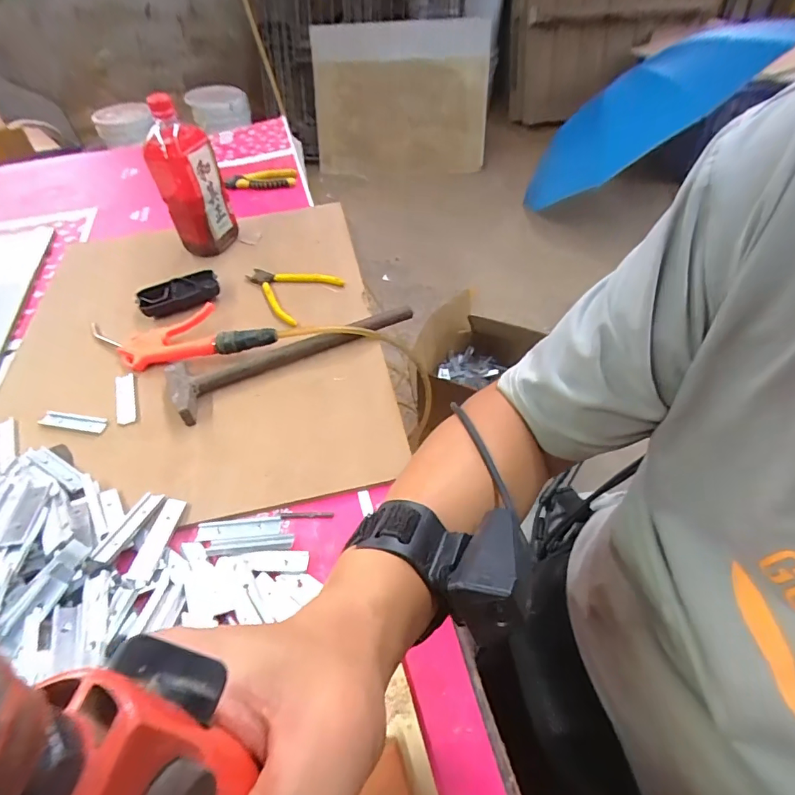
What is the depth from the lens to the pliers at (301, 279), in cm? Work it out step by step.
Edges: (248, 280), (344, 280)
Real span across the line of sight ≈ 14.3 cm
Span in the image = 344 − 248 = 96 px
Focal length ≈ 450 px
Depth = focal length × real span / span in the image = 450 × 14.3 / 96 = 67.0 cm
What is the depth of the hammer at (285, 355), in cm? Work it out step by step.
Edges: (181, 418), (409, 307)
Real span across the line of sight ≈ 32.4 cm
Span in the image = √((409 − 181)² + (418 − 307)²) = 254 px
Depth = focal length × real span / span in the image = 450 × 32.4 / 254 = 57.4 cm
